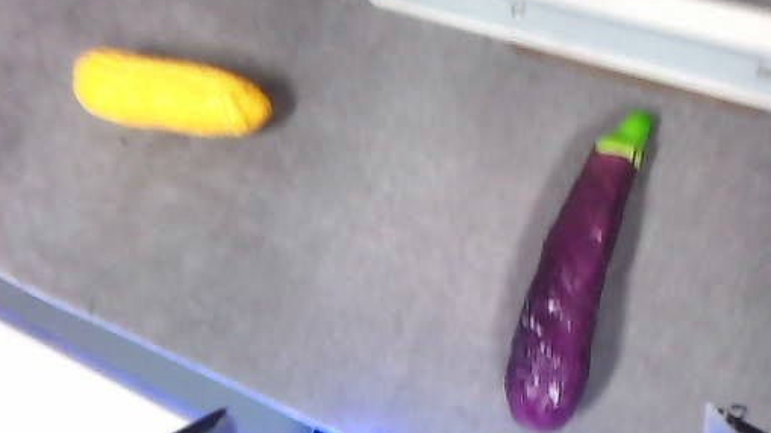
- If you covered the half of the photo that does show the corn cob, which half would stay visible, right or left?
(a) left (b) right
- (b) right
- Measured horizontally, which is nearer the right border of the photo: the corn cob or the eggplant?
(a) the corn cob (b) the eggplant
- (b) the eggplant
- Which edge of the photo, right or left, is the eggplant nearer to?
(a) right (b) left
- (a) right
